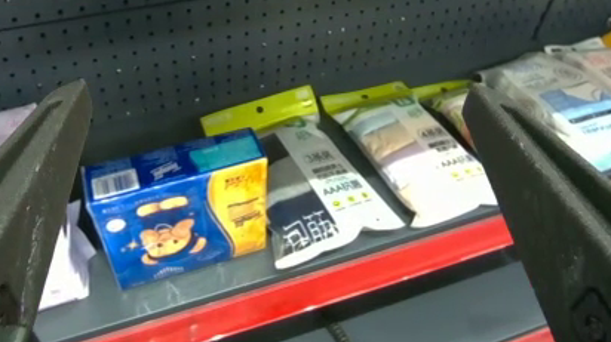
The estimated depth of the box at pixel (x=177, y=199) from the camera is four hundred thirty-two millimetres.
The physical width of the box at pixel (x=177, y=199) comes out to one hundred fifty-eight millimetres.
